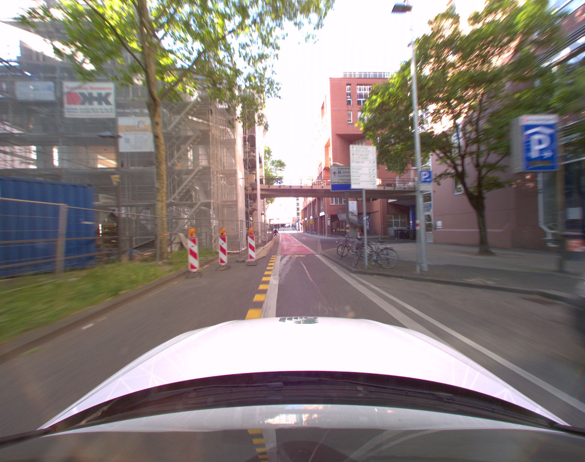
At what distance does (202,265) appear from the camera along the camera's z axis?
10.1 metres

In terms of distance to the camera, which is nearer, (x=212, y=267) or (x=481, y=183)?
(x=212, y=267)

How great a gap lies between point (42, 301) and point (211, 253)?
29.8 feet

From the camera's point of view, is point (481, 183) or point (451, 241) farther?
point (451, 241)

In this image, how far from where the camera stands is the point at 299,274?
7983mm

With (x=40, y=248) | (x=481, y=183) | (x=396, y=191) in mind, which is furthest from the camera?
(x=396, y=191)

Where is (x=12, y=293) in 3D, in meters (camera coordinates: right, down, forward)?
(-5.09, 1.13, 4.39)

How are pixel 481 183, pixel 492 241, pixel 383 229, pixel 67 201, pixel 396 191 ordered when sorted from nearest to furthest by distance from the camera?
pixel 67 201, pixel 481 183, pixel 492 241, pixel 396 191, pixel 383 229

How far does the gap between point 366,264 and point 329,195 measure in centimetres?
1678

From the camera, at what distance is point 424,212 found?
63.9 feet

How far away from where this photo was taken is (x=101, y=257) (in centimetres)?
760

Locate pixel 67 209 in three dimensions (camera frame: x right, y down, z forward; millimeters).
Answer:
(-6643, -616, 7051)

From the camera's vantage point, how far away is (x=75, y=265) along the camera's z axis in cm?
716

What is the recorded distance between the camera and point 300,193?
79.5 ft

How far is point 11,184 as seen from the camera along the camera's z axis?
6.20 meters

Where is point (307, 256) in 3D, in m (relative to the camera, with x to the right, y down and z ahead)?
(0.85, 1.40, 13.11)

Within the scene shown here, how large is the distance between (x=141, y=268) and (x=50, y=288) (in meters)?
2.23

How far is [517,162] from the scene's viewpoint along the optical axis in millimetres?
6405

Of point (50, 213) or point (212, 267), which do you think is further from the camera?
point (212, 267)

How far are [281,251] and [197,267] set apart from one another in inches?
361

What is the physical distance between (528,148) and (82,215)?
42.8 feet

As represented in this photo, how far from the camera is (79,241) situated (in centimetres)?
727

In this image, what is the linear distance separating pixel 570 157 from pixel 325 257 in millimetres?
11815
